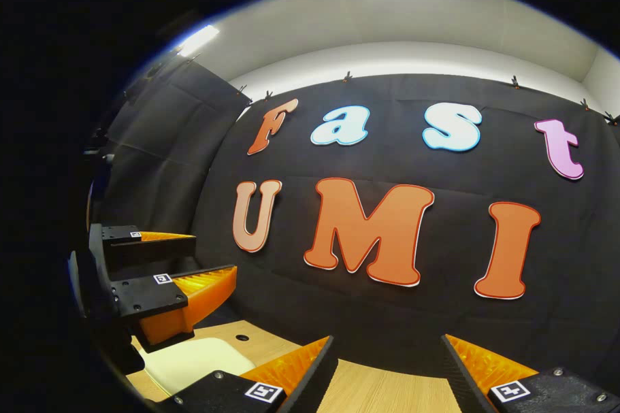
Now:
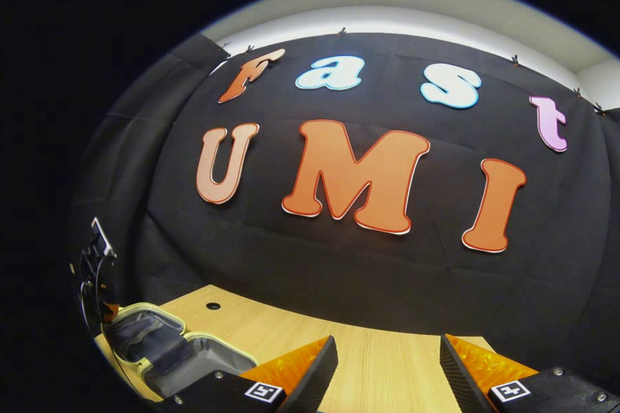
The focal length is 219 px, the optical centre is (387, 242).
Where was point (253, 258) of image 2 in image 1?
[281, 301]
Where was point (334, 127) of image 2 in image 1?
[345, 185]
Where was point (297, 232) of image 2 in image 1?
[318, 282]
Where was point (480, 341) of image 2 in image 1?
hidden
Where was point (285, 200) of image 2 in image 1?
[306, 254]
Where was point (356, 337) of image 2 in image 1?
[370, 377]
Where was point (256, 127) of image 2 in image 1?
[279, 184]
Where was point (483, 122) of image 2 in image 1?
[488, 162]
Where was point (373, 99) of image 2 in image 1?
[379, 152]
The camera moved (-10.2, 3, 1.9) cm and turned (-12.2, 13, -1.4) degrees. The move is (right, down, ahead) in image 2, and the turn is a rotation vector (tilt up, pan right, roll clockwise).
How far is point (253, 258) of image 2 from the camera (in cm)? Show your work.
Same point in image 1: (281, 301)
Lens distortion: too large to triangulate
Depth by eye ≈ 58.2 cm
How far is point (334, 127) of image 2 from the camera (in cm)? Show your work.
Same point in image 1: (345, 185)
Lens distortion: too large to triangulate
Depth by eye ≈ 48.9 cm
